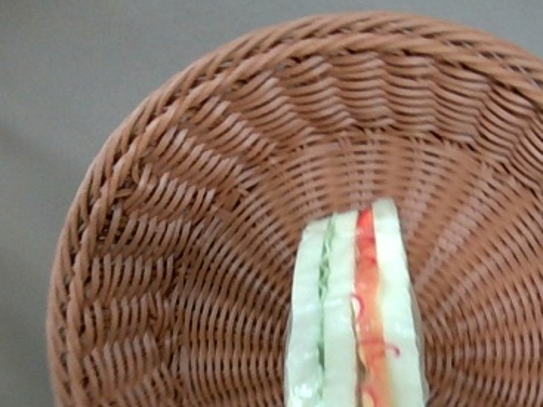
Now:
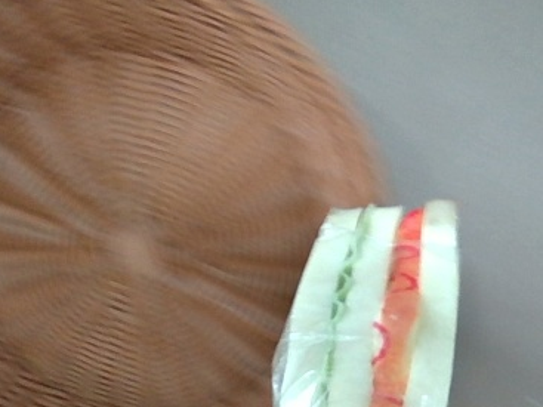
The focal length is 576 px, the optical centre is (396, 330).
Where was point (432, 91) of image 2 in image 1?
out of view
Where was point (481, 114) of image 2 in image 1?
out of view
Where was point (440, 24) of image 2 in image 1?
out of view
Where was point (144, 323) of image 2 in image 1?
out of view
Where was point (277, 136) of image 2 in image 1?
out of view
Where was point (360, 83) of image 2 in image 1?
out of view
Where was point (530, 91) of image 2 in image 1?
out of view
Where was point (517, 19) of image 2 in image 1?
out of view
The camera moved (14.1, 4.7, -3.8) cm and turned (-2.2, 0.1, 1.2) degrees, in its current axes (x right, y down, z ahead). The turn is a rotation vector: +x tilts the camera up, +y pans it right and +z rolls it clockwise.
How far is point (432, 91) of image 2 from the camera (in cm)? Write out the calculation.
Match in image 1: out of view, so can't triangulate
Depth by eye ≈ 32.1 cm
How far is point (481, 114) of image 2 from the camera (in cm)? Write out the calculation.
Match in image 1: out of view, so can't triangulate
Depth by eye ≈ 32.3 cm
